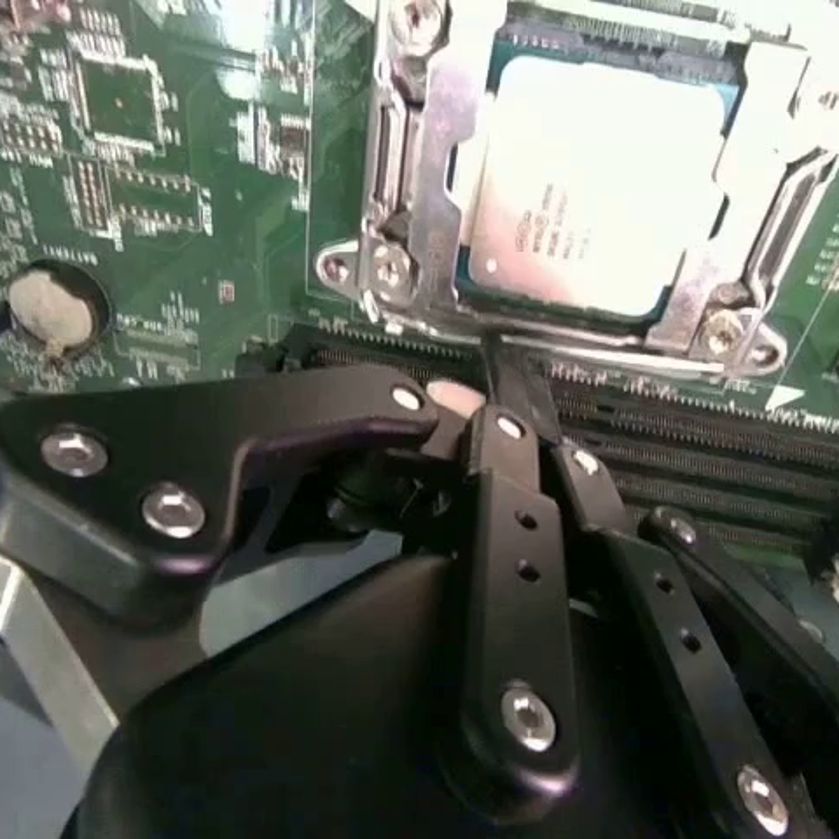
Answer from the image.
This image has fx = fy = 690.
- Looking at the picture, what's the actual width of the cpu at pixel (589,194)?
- 4.4 cm
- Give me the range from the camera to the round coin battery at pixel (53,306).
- 16.0 cm
